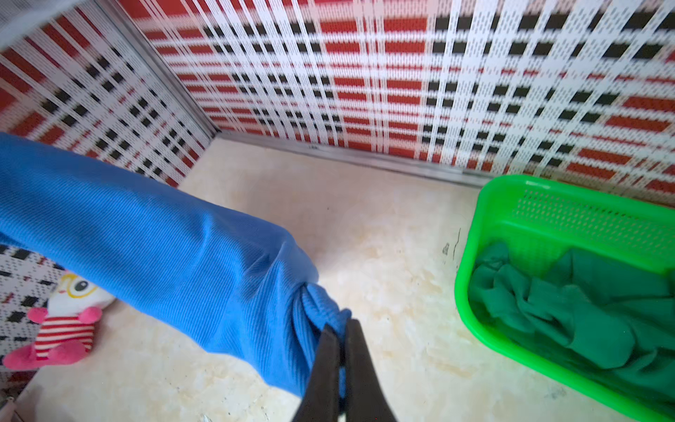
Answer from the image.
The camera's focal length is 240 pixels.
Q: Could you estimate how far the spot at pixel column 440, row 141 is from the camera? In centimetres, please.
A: That's 51.8 centimetres.
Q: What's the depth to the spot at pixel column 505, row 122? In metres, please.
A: About 0.427 metres from the camera.
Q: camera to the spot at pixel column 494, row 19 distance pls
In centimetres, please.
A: Somewhere near 31.6 centimetres.
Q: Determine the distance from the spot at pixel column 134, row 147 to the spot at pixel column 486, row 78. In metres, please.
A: About 0.834 metres, straight-line.
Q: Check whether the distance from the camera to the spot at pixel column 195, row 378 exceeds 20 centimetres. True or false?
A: true
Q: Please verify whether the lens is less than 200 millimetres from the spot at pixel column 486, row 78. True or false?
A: false
